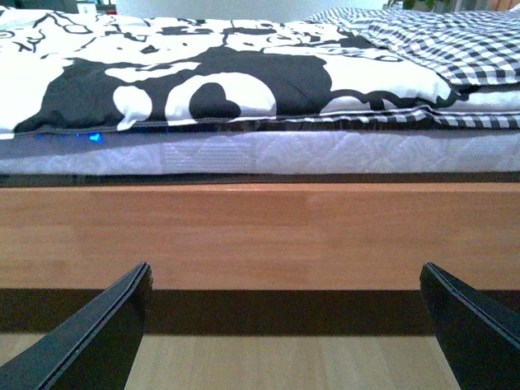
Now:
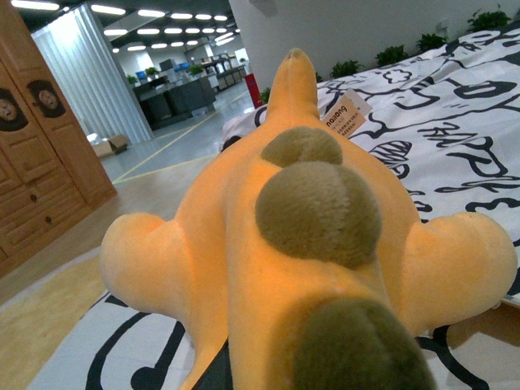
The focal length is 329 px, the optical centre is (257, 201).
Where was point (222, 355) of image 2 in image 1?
on the gripper
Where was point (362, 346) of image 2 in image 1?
on the gripper
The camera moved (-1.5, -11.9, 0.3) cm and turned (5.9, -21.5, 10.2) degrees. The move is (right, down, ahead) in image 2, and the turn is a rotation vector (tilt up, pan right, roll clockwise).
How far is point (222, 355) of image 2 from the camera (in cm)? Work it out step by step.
Same point in image 1: it moves with the camera, so can't triangulate
Depth: about 7.9 cm
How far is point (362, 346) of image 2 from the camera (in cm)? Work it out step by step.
Same point in image 1: it moves with the camera, so can't triangulate
Depth: about 5.9 cm
